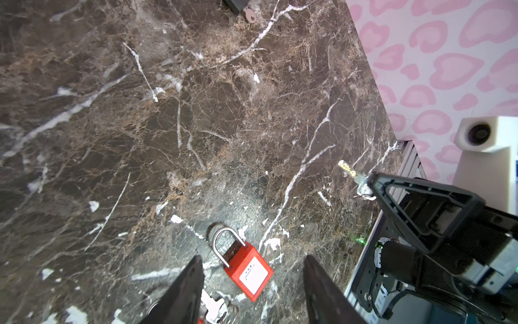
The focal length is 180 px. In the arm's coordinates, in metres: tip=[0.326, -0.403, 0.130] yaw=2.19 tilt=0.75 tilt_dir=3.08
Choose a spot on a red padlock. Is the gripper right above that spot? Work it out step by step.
Red padlock: pixel (247, 269)
Spot straight below the gripper: (193, 221)
Error right in the picture ≈ 0.056 m
Error up in the picture ≈ -0.051 m
Picture right, in the arm's axes = (cos(yaw), sin(yaw)) = (cos(2.19), sin(2.19)) = (-0.580, 0.814)
Picture up, in the arm's axes = (-sin(yaw), cos(yaw)) = (-0.814, -0.580)
Move = error right × picture right + error up × picture up = 0.056 × (-0.580, 0.814) + (-0.051) × (-0.814, -0.580) = (0.009, 0.075) m
Goal = tip + move = (0.326, -0.403) + (0.009, 0.075) = (0.335, -0.328) m
Length of the move = √(0.009² + 0.075²) = 0.076 m
Lined up (within 0.02 m)? 0.076 ≥ 0.02, so no
